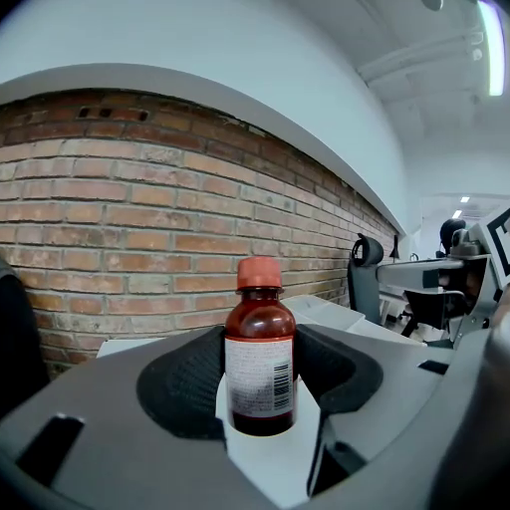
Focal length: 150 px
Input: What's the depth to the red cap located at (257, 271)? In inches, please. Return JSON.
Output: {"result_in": 3.5}
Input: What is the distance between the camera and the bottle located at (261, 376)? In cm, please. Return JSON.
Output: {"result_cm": 6.6}
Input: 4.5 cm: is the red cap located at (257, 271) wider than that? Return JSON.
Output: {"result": false}
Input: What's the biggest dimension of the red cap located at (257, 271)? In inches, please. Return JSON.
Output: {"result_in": 1.0}
